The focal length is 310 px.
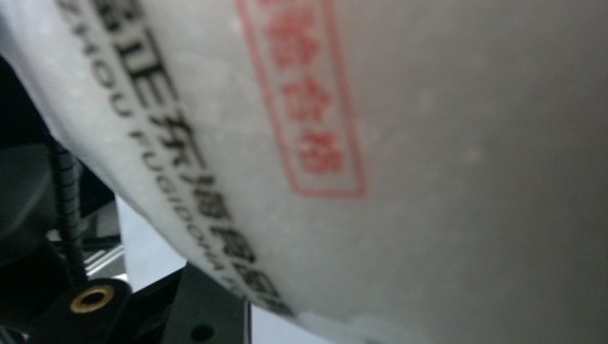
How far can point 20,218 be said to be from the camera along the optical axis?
172 mm

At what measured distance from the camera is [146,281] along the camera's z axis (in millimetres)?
217

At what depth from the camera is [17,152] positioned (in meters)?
0.22
